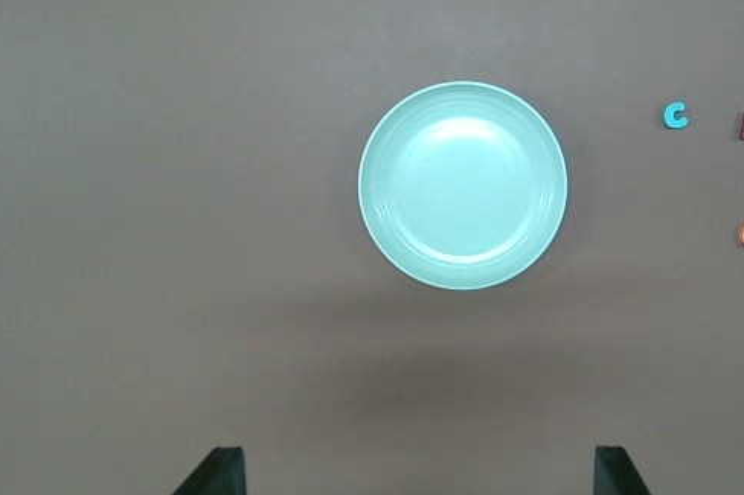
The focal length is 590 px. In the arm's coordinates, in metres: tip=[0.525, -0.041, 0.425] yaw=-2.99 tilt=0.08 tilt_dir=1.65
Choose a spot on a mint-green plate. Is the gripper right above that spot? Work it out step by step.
Mint-green plate: pixel (462, 168)
Where the gripper would land: (451, 226)
Error right in the picture ≈ 0.012 m
Error up in the picture ≈ 0.057 m
Picture right, in the arm's axes = (cos(yaw), sin(yaw)) = (cos(-2.99), sin(-2.99)) = (-0.989, -0.151)
Picture up, in the arm's axes = (-sin(yaw), cos(yaw)) = (0.151, -0.989)
Move = error right · picture right + error up · picture up = 0.012 · (-0.989, -0.151) + 0.057 · (0.151, -0.989) = (-0.003, -0.058) m
New position = tip + move = (0.525, -0.041) + (-0.003, -0.058) = (0.522, -0.099) m
Distance to move = √((-0.003)² + (-0.058)²) = 0.058 m
Lined up (within 0.02 m)? 0.058 ≥ 0.02, so no
